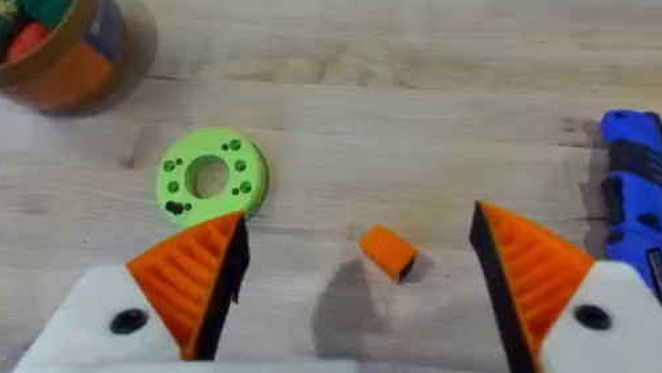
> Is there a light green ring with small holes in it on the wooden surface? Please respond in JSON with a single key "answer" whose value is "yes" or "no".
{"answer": "yes"}
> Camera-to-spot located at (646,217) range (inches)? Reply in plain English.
Its depth is about 13.2 in.
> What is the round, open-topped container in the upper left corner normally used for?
Holding small items
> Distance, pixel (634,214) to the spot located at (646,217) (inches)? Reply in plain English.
It's about 0.3 in.
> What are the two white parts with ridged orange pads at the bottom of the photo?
Gripper fingers
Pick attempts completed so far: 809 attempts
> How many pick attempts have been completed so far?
A total of 809 pick attempts have been completed so far.
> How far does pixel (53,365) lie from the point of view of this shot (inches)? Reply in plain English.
Somewhere near 4.2 in.
